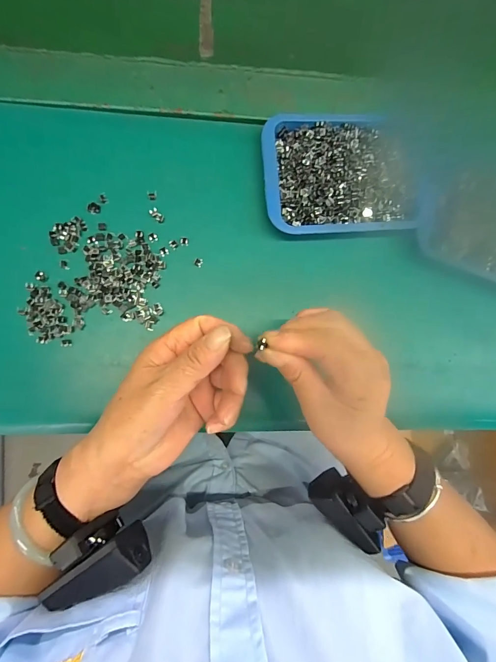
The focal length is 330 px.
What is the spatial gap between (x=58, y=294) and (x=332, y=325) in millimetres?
241

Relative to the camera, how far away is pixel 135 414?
208 mm

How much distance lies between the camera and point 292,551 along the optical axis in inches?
9.97

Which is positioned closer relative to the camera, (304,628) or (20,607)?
(304,628)

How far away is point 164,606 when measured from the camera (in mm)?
193

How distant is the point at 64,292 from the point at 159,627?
25.6 cm

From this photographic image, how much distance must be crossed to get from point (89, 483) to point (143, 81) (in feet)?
1.18

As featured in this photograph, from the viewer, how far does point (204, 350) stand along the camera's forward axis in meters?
0.22

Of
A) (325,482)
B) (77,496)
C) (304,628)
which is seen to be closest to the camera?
(304,628)

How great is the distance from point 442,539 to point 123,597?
0.24 metres

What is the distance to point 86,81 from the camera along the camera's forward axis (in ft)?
1.06

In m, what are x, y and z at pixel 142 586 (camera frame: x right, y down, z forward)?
(-0.068, 0.164, 0.215)

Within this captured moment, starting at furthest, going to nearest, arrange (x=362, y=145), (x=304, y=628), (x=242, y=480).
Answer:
1. (x=242, y=480)
2. (x=362, y=145)
3. (x=304, y=628)

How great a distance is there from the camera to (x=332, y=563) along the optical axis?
9.65 inches

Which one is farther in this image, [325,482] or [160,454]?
[325,482]

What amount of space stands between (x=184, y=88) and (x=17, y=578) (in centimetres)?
42.9

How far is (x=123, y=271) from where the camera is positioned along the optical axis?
1.000ft

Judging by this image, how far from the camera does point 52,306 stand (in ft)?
0.97

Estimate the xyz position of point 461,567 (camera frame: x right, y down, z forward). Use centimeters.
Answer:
(16.4, 18.1, 25.7)

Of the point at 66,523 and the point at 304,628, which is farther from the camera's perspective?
the point at 66,523

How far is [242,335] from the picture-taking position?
229mm

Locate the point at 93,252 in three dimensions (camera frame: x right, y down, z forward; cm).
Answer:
(-14.1, -7.2, 30.4)

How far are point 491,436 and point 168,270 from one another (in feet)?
3.43
